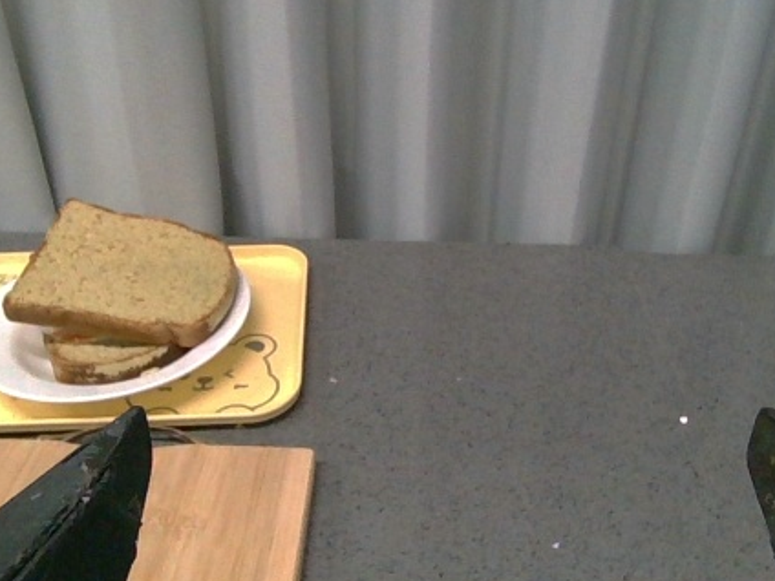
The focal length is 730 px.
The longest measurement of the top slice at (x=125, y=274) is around 142 mm.
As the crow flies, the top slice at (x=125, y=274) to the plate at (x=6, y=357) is 101 mm.
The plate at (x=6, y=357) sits 507 mm from the camera.
